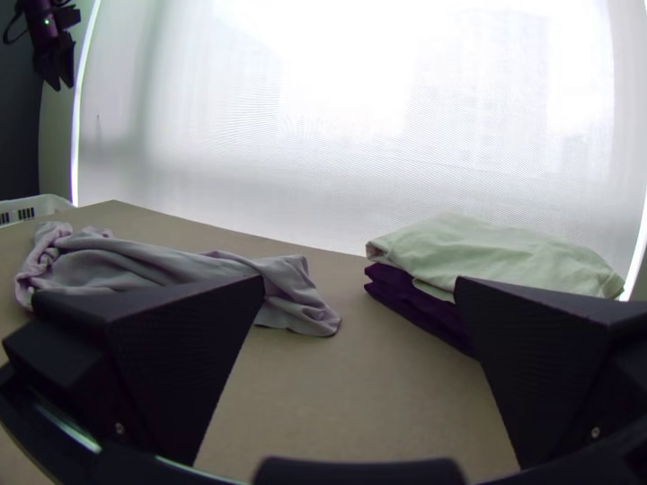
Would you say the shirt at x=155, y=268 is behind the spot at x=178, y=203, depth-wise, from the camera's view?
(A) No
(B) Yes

(A)

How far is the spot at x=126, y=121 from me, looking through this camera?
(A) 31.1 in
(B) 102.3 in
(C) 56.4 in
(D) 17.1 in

(A)

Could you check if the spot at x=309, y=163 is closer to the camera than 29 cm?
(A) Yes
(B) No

(B)

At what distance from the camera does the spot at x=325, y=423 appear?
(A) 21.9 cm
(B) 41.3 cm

(A)

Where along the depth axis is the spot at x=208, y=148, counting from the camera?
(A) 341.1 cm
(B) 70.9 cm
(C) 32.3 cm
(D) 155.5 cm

(B)

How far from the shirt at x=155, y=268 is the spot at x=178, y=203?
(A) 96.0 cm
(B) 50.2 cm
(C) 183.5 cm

(B)

